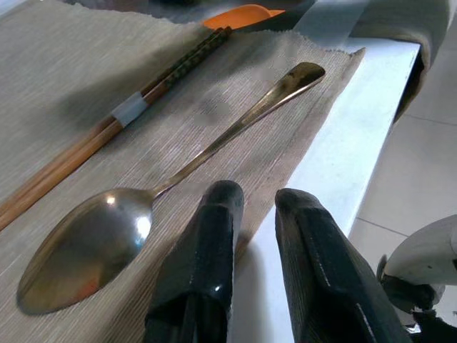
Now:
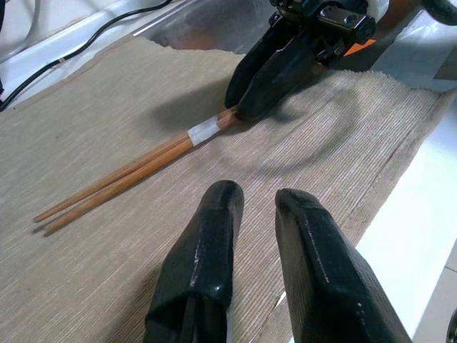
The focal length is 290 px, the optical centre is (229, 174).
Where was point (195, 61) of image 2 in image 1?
[111, 28]
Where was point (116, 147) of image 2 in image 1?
[18, 125]
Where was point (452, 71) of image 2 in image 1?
[363, 32]
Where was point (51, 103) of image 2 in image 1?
out of view
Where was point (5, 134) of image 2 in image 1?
out of view
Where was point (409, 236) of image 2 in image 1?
[322, 191]
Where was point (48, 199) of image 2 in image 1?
out of view
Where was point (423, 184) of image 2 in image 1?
[336, 140]
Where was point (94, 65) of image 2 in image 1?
out of view
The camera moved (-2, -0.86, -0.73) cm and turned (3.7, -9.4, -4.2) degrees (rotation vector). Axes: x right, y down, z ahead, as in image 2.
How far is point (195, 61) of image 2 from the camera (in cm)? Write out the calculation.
In image 1: (111, 28)
Lens distortion: small
Corrected for the turn = (111, 28) rotated by (-3.7, 9.4, 4.2) degrees = (175, 51)
Parallax in x = 175 - 195 = -20 px
Pixels from centre = 175 - 229 = -54 px
Depth = (focal length × move right - pixels from centre × move ahead) / parallax = (290 × (-2) - (-54) × (-0.73)) / (-20) = (-580 - 39.42) / (-20) = -619.42 / (-20) = 31.0 cm
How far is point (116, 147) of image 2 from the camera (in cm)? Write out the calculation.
In image 1: (18, 125)
Lens distortion: small
Corrected for the turn = (18, 125) rotated by (-3.7, 9.4, 4.2) degrees = (88, 136)
Parallax in x = 88 - 116 = -28 px
Pixels from centre = 88 - 229 = -141 px
Depth = (focal length × move right - pixels from centre × move ahead) / parallax = (290 × (-2) - (-141) × (-0.73)) / (-28) = (-580 - 102.93) / (-28) = -682.93 / (-28) = 24.4 cm
